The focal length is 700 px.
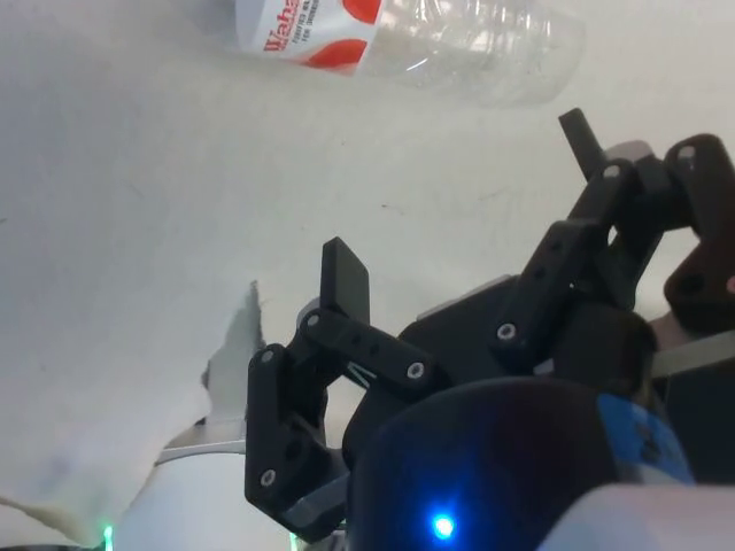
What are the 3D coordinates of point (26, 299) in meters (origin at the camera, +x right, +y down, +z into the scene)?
(-0.212, 0.007, 0.436)

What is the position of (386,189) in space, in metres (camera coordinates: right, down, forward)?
(0.011, -0.062, 0.443)

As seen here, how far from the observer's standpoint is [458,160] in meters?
0.440

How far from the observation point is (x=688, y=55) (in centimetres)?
42.5

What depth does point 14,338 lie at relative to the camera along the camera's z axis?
458 mm

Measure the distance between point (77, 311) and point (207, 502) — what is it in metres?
0.194

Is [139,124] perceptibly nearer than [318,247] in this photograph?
Yes

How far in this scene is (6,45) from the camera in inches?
12.72

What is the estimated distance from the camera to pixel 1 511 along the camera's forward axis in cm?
57.9

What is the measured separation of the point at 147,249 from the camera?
43.1 cm

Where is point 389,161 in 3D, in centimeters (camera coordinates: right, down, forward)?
(1.2, -7.7, 42.7)

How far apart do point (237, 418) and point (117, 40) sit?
33.9 centimetres

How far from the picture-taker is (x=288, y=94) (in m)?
0.378

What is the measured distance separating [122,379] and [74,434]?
0.244 ft

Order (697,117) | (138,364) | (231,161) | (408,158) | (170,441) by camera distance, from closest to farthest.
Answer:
(231,161) < (408,158) < (697,117) < (138,364) < (170,441)

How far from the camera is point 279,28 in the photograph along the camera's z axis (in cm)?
28.4

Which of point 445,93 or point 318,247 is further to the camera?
point 318,247

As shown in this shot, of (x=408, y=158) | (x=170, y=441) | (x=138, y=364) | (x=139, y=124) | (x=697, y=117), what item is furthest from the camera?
(x=170, y=441)

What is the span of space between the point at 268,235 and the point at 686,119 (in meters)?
0.284

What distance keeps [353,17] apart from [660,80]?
0.778 ft

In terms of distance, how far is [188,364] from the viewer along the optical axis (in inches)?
20.34

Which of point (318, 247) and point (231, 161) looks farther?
point (318, 247)

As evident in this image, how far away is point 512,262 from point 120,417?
12.64 inches
